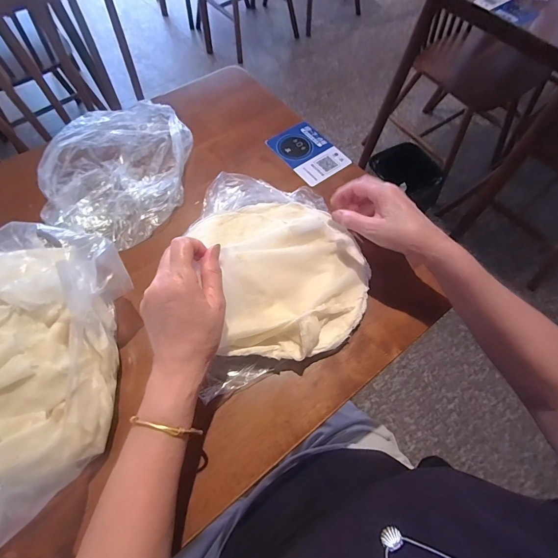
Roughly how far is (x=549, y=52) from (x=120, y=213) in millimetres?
939

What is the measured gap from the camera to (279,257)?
386mm

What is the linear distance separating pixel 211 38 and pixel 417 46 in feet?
4.642

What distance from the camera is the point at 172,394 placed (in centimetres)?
27.9

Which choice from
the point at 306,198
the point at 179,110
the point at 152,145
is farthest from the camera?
the point at 179,110

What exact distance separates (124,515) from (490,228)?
56.91 inches

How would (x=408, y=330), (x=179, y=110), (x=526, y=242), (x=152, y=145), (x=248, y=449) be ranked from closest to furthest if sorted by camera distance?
(x=248, y=449) < (x=408, y=330) < (x=152, y=145) < (x=179, y=110) < (x=526, y=242)

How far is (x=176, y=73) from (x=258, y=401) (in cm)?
210.5

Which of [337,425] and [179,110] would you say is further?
[179,110]

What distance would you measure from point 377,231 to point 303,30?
7.669 feet

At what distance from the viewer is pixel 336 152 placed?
542mm

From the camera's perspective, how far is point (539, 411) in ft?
1.141

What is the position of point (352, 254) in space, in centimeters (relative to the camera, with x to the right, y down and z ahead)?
(9.8, -3.3, 43.7)

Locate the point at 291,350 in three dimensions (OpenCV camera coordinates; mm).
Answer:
(15, 81, 366)

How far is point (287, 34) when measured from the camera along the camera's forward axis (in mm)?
2205

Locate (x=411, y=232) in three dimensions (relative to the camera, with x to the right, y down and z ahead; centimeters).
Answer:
(14.0, -4.9, 34.6)

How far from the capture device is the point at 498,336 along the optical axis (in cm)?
35.2

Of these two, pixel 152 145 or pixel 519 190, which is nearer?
pixel 152 145

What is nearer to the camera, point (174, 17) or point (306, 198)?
point (306, 198)

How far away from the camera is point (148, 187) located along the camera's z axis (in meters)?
0.478

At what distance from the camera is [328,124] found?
1.748m

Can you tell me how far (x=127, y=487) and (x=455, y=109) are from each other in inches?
80.87

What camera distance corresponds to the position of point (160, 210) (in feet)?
1.529
